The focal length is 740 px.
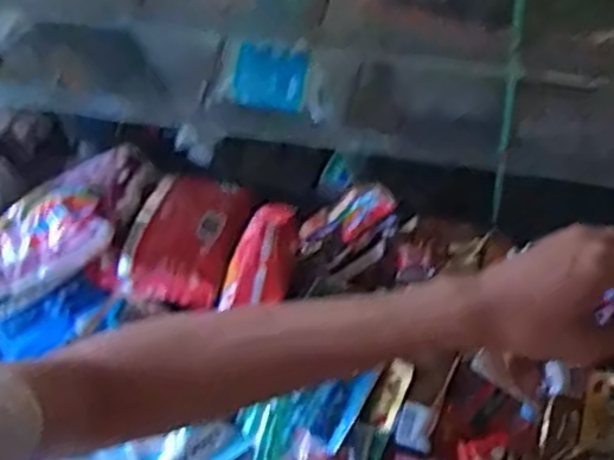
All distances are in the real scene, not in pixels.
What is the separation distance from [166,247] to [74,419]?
8.78 inches

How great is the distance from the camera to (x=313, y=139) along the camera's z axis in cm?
63.3

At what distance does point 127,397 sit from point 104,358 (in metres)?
0.028

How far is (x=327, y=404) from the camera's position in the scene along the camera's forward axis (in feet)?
1.927

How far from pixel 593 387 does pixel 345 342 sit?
215 millimetres

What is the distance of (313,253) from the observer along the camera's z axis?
2.046ft

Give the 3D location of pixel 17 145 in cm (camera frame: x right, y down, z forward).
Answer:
(-28.0, -8.2, 79.2)

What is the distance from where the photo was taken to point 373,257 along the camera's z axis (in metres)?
0.607

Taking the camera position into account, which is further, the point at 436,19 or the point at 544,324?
the point at 436,19

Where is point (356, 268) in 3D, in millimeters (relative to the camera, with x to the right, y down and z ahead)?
(41, 32, 609)

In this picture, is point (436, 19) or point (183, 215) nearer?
point (436, 19)

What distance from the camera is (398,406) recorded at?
1.880 feet

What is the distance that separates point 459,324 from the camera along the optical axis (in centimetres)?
45.2

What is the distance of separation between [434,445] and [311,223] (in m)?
0.222

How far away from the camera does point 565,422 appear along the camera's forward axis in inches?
21.04

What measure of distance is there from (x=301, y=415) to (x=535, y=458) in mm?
185

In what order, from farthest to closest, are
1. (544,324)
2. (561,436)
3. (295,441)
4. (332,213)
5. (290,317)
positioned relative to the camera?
(332,213) > (295,441) > (561,436) > (290,317) > (544,324)

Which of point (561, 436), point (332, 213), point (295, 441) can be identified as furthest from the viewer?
point (332, 213)

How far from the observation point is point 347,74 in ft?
2.004

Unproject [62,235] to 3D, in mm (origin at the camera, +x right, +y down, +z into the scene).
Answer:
(-197, 6, 651)

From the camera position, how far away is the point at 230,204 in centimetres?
70.4

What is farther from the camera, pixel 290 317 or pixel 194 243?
pixel 194 243

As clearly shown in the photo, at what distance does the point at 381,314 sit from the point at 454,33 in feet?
0.829
